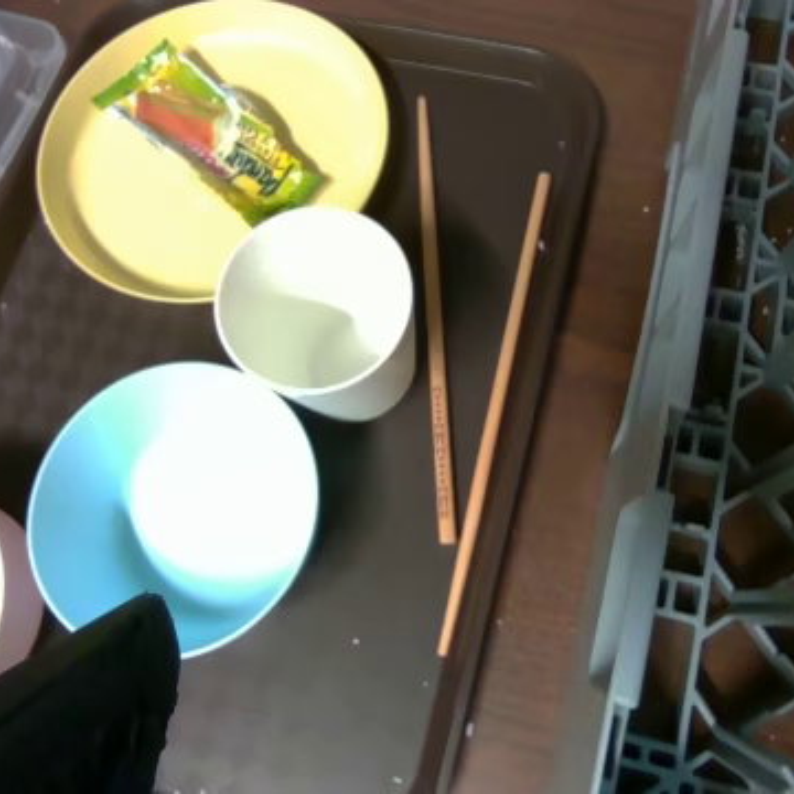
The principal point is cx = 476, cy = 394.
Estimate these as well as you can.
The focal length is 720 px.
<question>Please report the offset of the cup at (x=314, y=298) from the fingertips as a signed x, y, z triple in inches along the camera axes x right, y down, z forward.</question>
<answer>(-2.9, -3.1, 9.3)</answer>
